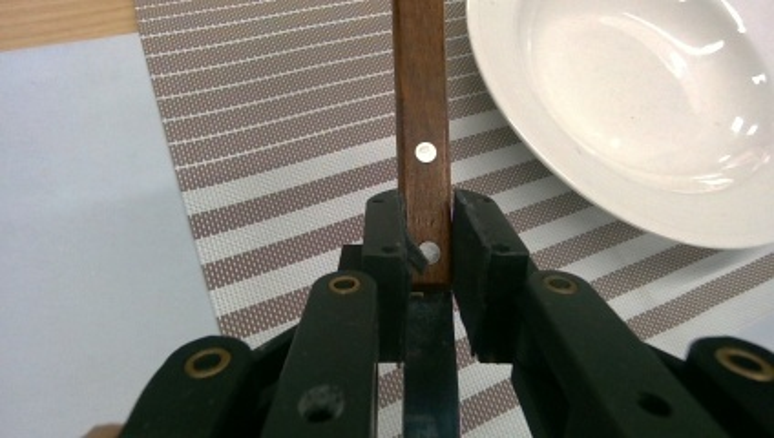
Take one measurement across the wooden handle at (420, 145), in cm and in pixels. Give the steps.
Physical span ≈ 1.2 cm
Endpoints: (399, 146), (446, 144)
Span in pixels = sqrt((446 - 399)^2 + (146 - 144)^2) = 47 px
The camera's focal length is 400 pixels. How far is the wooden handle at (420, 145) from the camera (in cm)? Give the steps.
Distance from the camera = focal length * physical span / span in pixels = 400 * 1.2 / 47 = 10.2 cm
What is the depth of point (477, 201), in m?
0.095
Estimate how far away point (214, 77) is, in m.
0.196
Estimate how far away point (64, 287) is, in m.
0.154
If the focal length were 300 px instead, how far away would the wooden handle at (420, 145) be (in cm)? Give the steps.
Distance from the camera = focal length * physical span / span in pixels = 300 * 1.2 / 47 = 7.7 cm
